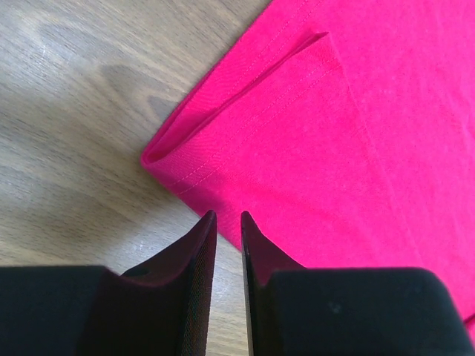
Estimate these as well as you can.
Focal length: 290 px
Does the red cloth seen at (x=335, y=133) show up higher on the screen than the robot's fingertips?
Yes
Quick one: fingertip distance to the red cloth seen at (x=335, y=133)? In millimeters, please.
Around 101 millimetres
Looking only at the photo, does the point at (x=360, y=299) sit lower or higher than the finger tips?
Lower
